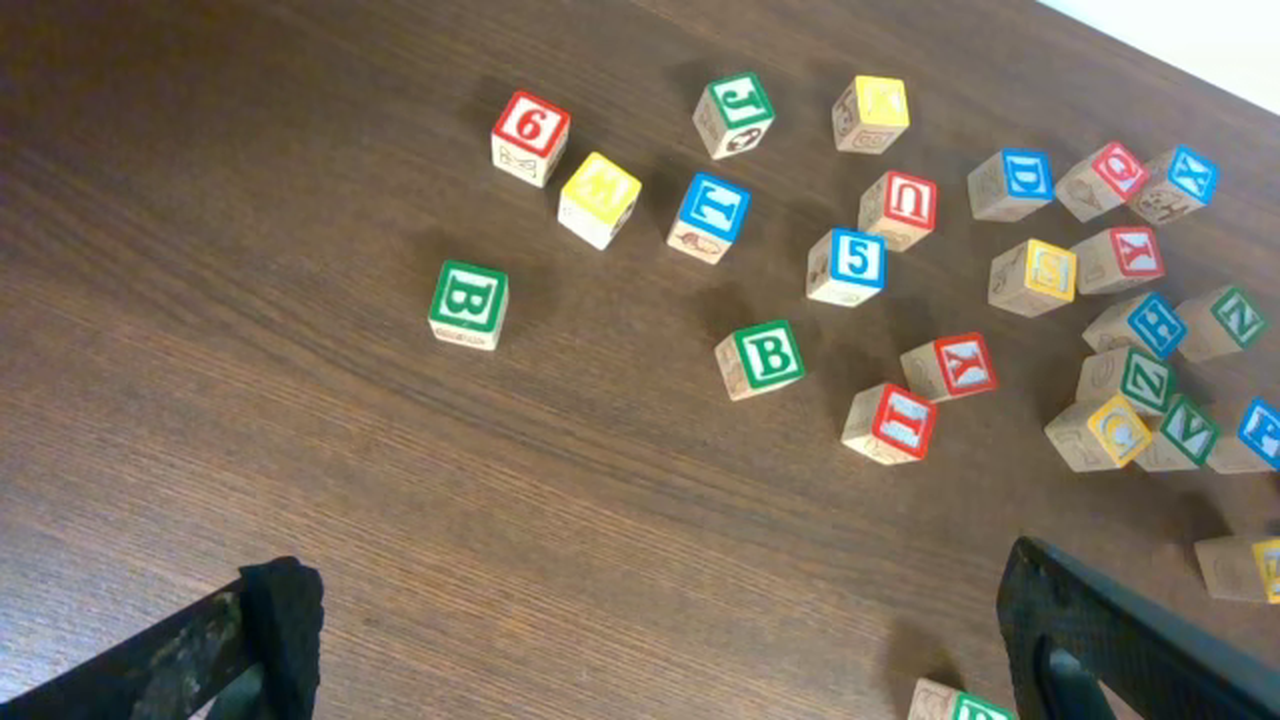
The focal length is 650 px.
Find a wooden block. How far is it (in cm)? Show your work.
Location: (1033, 271)
Edges: (1032, 241), (1032, 317)
Size in the image = 317 - 241 = 76 px
Physical size: about 4.4 cm
Depth = focal length * physical size / size in the image = 650 * 4.4 / 76 = 37.6 cm
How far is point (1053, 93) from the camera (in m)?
0.434
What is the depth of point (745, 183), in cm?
37.5
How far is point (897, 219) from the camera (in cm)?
34.9
